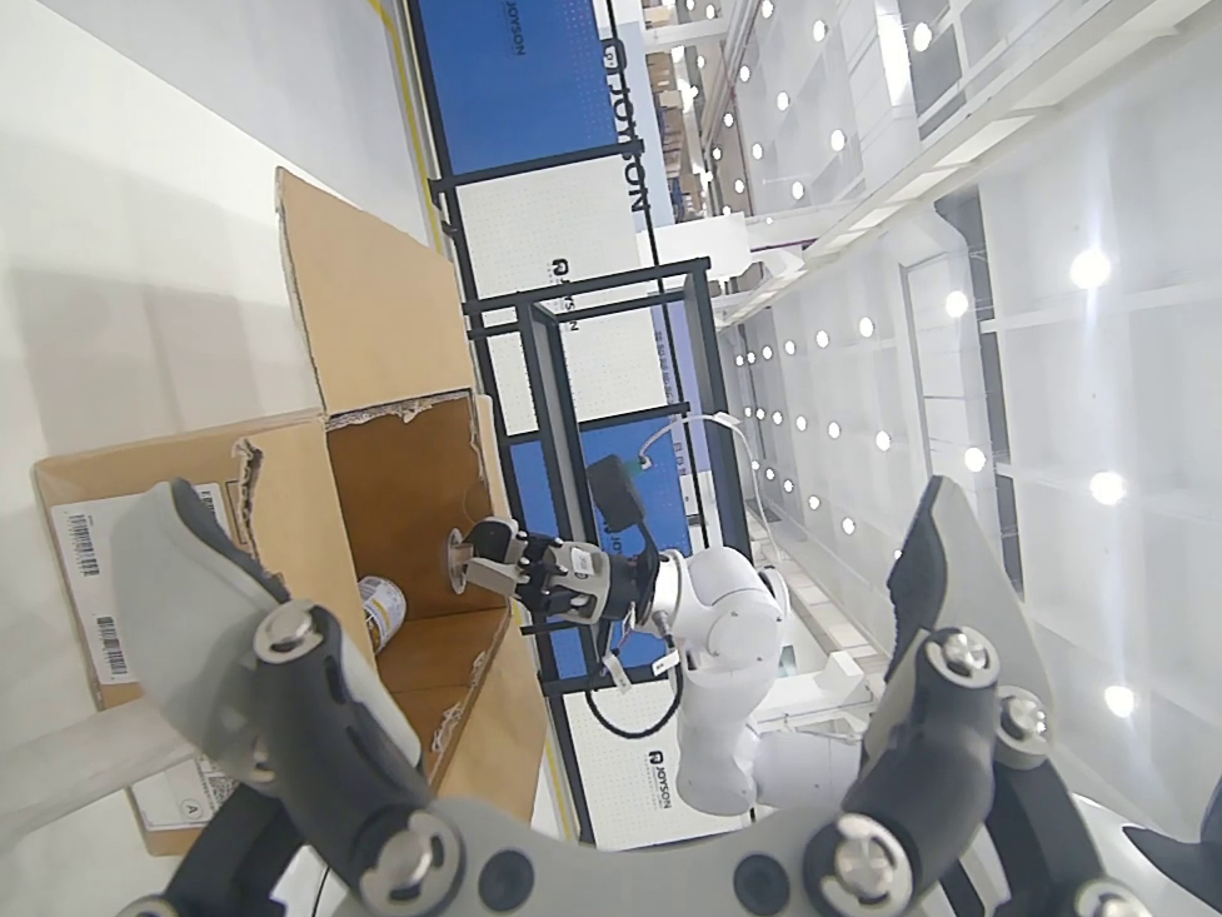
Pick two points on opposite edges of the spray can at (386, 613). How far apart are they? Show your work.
Physical size ≈ 5.6 cm
Edge pixels: (378, 576), (391, 636)
Size in the image = √((391 − 378)² + (636 − 576)²) = 61 px
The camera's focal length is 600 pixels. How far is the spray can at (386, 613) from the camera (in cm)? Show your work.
Distance = focal length × physical size ÷ size in the image = 600 × 5.6 ÷ 61 = 55.1 cm
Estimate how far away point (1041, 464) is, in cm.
470.0
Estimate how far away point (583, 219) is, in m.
3.273
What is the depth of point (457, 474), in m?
0.597
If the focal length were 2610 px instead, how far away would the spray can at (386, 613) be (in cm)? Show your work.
Distance = focal length × physical size ÷ size in the image = 2610 × 5.6 ÷ 61 = 239.6 cm
